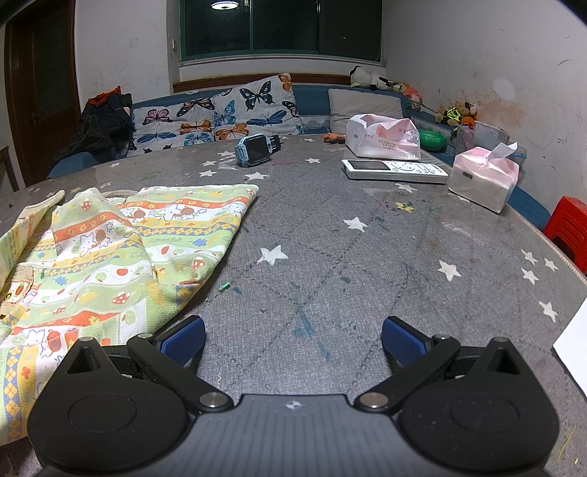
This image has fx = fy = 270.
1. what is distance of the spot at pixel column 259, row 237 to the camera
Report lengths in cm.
23.5 cm
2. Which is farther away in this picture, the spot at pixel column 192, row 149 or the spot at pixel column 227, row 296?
The spot at pixel column 192, row 149
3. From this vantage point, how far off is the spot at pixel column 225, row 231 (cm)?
22.0 cm
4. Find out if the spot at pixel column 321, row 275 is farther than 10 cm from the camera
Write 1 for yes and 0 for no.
1
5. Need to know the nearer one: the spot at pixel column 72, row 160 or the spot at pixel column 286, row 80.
The spot at pixel column 72, row 160
